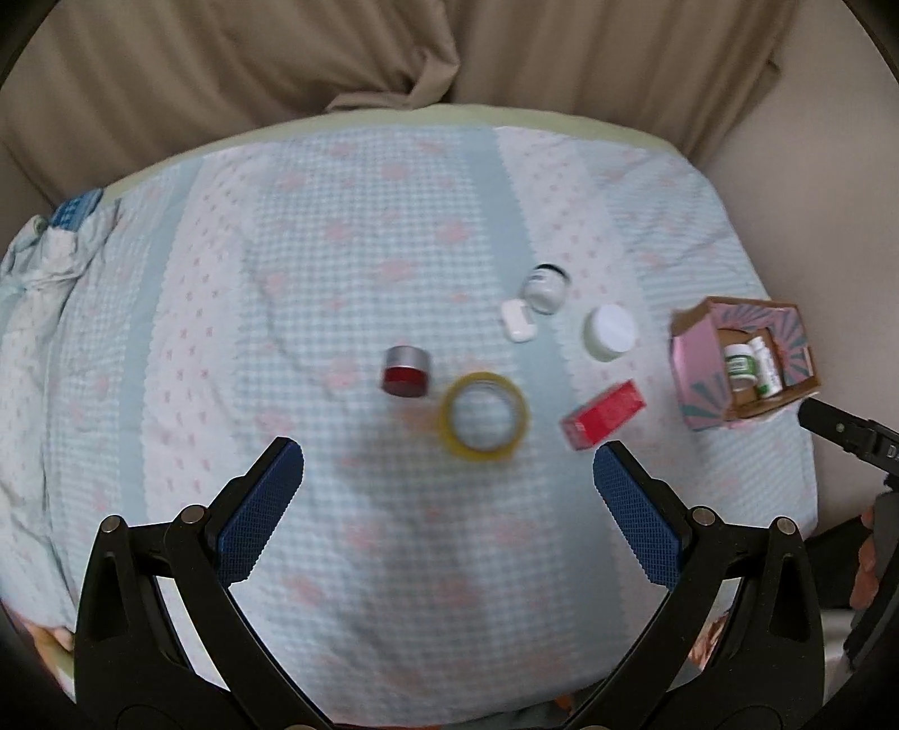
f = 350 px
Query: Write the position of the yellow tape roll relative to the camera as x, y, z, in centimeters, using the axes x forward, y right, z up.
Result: (39.3, 4.1, -8.0)
